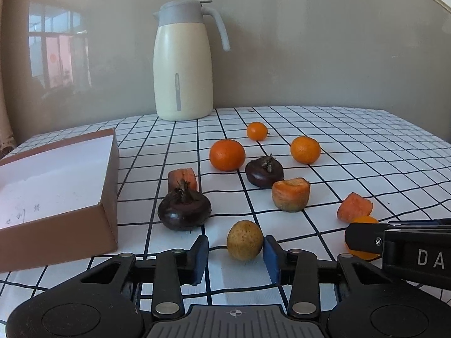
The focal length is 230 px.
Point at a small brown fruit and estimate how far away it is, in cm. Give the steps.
Pixel: (291, 195)
Edges: (272, 199), (309, 192)
Size in the image = sqrt((309 - 272)^2 + (199 - 192)^2) = 38 px
Real size: about 3.5 cm
Depth = focal length * real size / size in the image = 230 * 3.5 / 38 = 21.2 cm
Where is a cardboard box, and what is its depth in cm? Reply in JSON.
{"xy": [51, 196], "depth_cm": 22.4}
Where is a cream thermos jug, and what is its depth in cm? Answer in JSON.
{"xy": [181, 54], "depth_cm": 40.7}
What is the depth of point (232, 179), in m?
0.264
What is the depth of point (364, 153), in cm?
33.3
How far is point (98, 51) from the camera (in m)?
0.454
